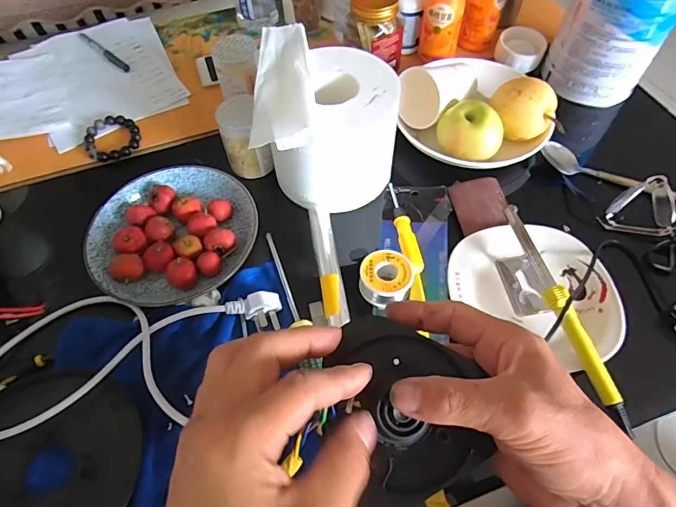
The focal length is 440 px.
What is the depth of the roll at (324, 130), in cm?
50.8
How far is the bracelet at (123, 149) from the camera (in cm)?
58.8
